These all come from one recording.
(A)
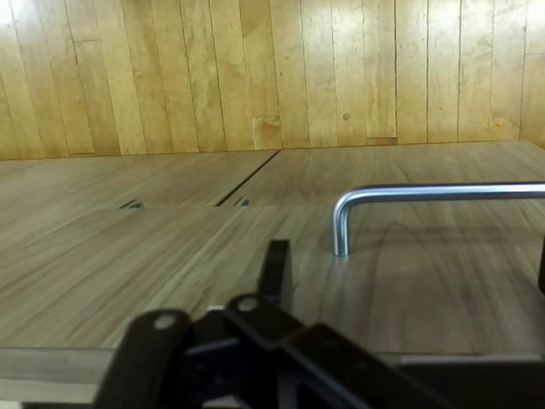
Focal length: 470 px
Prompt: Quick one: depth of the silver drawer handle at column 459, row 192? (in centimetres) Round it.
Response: 18

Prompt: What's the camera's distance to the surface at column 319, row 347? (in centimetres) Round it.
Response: 9

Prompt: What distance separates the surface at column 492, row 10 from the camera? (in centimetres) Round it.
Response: 79

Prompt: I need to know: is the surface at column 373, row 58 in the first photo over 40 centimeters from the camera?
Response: yes

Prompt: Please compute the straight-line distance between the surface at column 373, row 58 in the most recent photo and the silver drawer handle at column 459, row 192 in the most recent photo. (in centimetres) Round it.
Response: 74

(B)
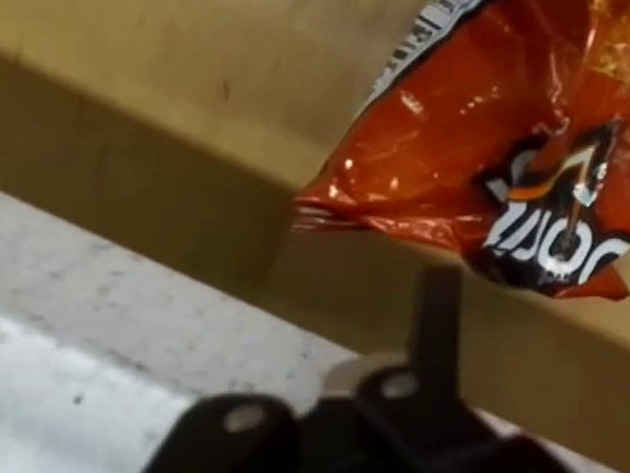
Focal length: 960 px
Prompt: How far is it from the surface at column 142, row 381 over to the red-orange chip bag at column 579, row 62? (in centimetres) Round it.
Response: 12

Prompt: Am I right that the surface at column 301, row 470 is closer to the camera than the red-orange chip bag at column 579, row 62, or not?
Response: yes

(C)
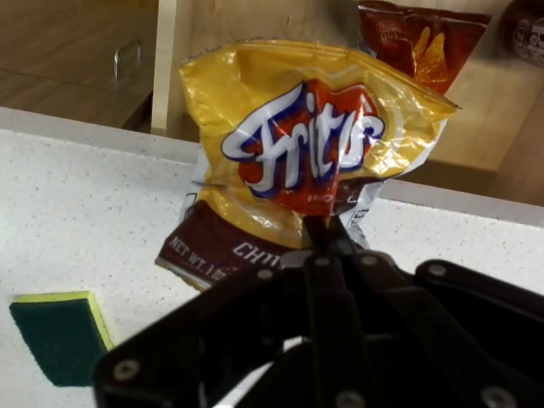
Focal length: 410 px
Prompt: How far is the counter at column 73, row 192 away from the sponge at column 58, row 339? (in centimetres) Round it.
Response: 15

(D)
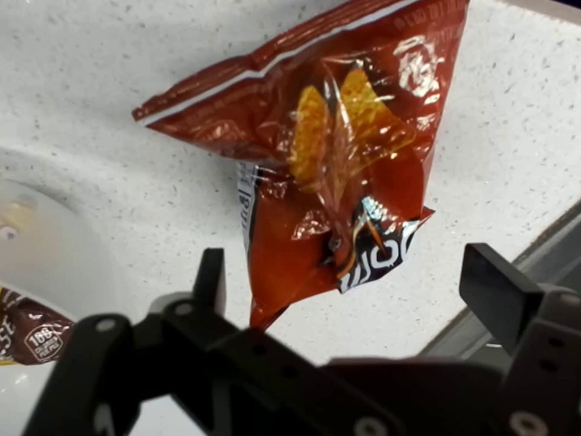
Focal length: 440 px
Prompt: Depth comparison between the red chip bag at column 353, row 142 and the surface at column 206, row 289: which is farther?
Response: red chip bag at column 353, row 142

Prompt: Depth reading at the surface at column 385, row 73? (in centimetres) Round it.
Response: 16

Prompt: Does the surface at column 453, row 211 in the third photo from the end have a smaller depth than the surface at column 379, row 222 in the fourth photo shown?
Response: no

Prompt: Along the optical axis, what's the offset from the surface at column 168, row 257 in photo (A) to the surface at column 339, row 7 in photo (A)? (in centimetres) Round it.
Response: 63

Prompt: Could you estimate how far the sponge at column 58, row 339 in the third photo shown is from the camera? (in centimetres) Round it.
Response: 36

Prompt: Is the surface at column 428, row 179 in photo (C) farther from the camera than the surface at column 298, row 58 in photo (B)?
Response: yes

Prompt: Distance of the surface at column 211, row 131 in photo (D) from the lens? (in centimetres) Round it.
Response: 15

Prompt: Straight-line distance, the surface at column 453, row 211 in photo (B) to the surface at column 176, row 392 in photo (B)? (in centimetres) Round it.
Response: 10

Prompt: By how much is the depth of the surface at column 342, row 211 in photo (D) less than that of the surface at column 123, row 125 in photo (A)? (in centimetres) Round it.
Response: 84

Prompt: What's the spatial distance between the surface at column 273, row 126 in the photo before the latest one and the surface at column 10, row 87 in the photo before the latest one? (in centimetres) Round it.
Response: 38

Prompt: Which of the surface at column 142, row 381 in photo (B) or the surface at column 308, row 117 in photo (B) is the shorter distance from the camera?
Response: surface at column 142, row 381 in photo (B)

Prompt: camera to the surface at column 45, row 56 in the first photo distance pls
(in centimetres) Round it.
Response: 101

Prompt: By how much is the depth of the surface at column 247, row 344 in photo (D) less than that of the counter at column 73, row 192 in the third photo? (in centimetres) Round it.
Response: 21

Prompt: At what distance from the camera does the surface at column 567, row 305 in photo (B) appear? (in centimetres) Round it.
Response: 31

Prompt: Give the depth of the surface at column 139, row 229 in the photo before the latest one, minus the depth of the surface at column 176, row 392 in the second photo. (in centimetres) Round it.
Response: 15

